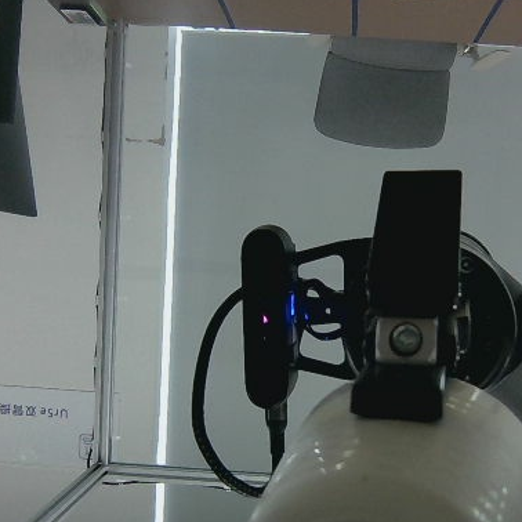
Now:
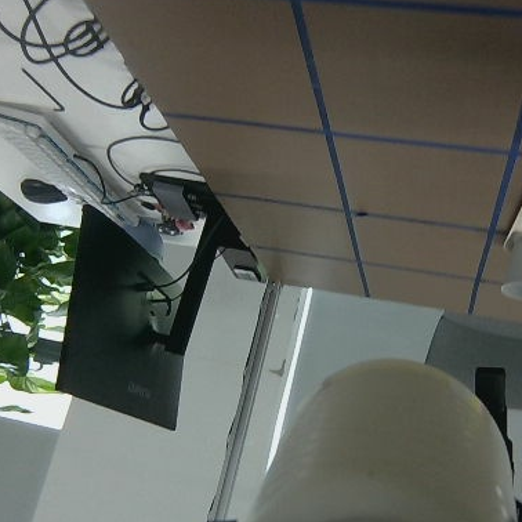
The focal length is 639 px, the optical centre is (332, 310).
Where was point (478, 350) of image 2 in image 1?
[372, 86]
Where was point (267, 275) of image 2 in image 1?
[104, 13]
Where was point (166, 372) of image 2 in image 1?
[0, 147]
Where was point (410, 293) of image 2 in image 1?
[281, 14]
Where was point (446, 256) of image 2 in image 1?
out of view
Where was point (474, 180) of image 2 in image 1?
out of view
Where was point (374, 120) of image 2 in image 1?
out of view
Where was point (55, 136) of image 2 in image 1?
out of view
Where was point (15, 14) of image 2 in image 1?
out of view
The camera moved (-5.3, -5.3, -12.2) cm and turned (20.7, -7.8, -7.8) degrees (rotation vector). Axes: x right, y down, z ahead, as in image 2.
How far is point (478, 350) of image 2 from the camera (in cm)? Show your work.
Same point in image 1: (372, 86)
Lens distortion: small
With the camera's turn undone = (372, 86) rotated by (-20.7, 7.8, 7.8) degrees = (470, 336)
Parallax in y = 336 − 350 = -14 px
Pixels from centre = 336 − 310 = 26 px
Depth = (focal length × move down − pixels from centre × move ahead) ÷ parallax = (639 × (-5.3) − 26 × (-12.2)) ÷ (-14) = (-3386.7 − (-317.2)) ÷ (-14) = -3069.5 ÷ (-14) = 219.2 cm
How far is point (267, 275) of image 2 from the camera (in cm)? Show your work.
Same point in image 1: (104, 13)
Lens distortion: small
With the camera's turn undone = (104, 13) rotated by (-20.7, 7.8, 7.8) degrees = (237, 249)
Parallax in x = 237 − 267 = -30 px
Pixels from centre = 237 − 332 = -95 px
Depth = (focal length × move right − pixels from centre × move ahead) ÷ parallax = (639 × (-5.3) − (-95) × (-12.2)) ÷ (-30) = (-3386.7 − 1159) ÷ (-30) = -4545.7 ÷ (-30) = 151.5 cm
